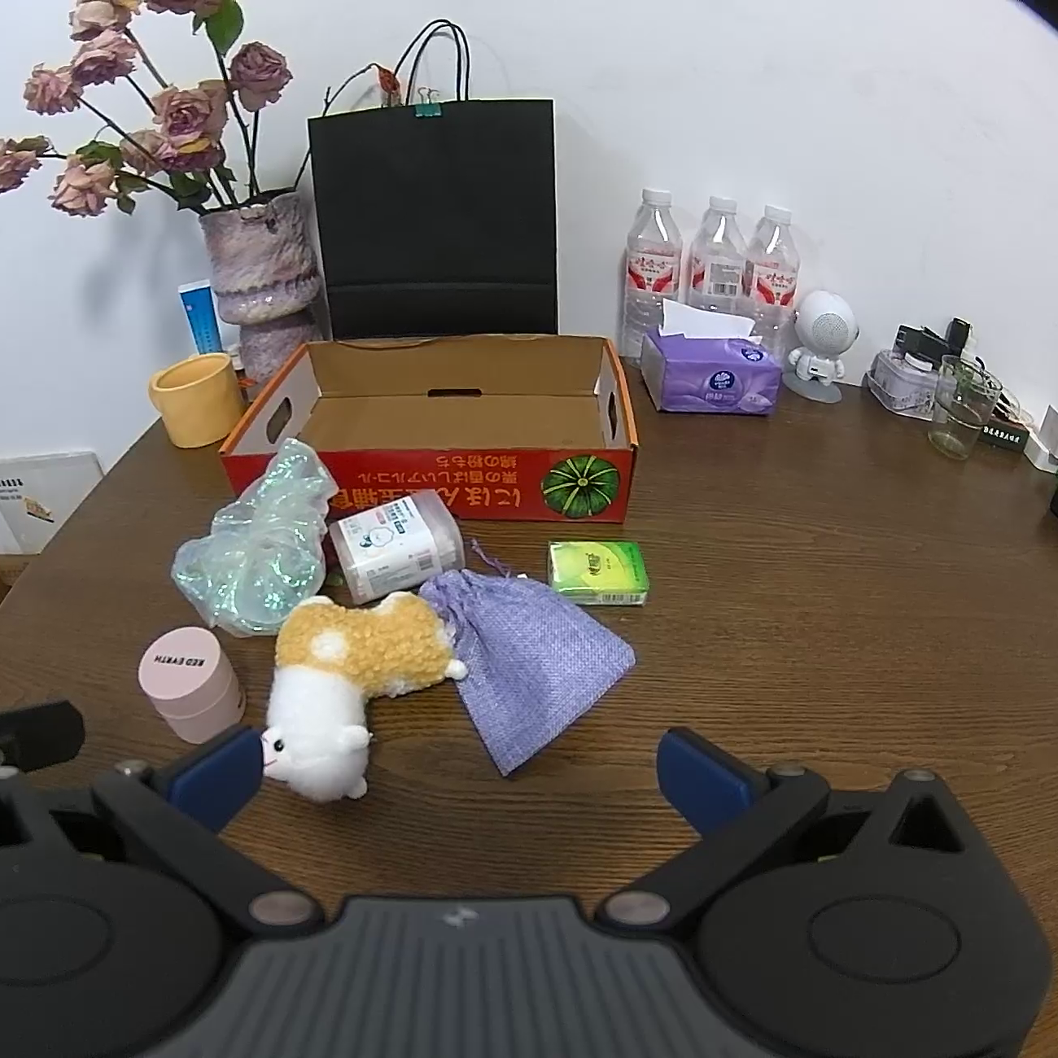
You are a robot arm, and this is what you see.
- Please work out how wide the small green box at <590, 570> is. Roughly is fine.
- 0.07 metres
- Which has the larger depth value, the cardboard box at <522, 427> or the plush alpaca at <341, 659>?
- The cardboard box
